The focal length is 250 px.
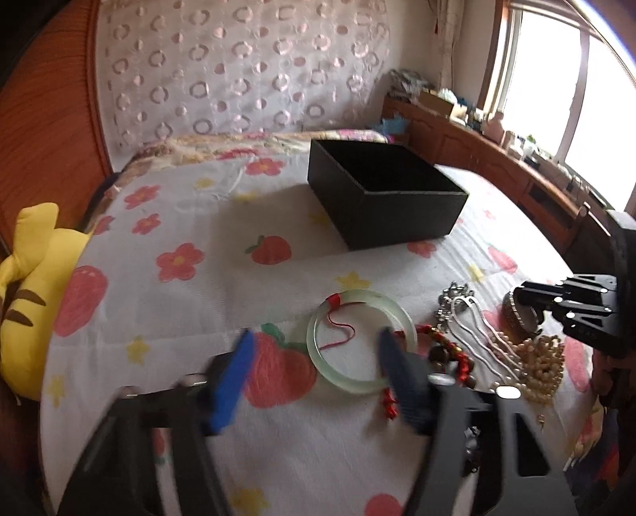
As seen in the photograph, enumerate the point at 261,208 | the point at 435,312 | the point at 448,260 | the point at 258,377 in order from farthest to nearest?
1. the point at 261,208
2. the point at 448,260
3. the point at 435,312
4. the point at 258,377

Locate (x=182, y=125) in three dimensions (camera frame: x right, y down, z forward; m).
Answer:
(-1.068, -1.139, 1.462)

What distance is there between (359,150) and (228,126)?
1.864 m

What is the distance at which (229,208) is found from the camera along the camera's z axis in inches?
9.26

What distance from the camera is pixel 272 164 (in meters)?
0.312

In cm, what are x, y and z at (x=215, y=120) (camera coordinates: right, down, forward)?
(-80.6, -118.5, 154.5)

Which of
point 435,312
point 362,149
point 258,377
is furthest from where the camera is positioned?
point 362,149

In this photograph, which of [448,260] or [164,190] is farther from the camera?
[164,190]

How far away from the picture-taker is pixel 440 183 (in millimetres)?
234

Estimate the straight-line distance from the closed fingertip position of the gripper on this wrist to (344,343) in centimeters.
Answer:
2.9

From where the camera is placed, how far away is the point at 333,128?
189.7cm

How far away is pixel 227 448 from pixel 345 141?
29.9cm

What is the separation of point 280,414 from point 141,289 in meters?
0.140

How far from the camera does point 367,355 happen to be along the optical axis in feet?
0.480

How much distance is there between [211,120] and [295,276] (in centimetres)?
197.7

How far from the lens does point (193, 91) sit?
51.02 inches

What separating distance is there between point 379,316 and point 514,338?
0.137 meters

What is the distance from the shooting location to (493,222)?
0.292 metres

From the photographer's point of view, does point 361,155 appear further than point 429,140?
No

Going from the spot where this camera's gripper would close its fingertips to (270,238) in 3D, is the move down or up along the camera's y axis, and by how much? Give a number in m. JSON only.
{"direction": "up", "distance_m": 0.062}

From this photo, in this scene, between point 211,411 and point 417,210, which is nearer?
point 211,411

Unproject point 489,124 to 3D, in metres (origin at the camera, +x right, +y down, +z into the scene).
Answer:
(1.181, -1.005, 1.149)

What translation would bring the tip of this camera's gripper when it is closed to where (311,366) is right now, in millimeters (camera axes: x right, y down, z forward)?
(-4, 23, 8)

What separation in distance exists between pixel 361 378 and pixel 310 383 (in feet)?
0.100

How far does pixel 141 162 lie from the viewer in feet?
2.713

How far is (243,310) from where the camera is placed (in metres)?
0.158

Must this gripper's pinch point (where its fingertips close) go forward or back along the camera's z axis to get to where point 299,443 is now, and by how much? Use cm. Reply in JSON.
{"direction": "back", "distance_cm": 2.5}
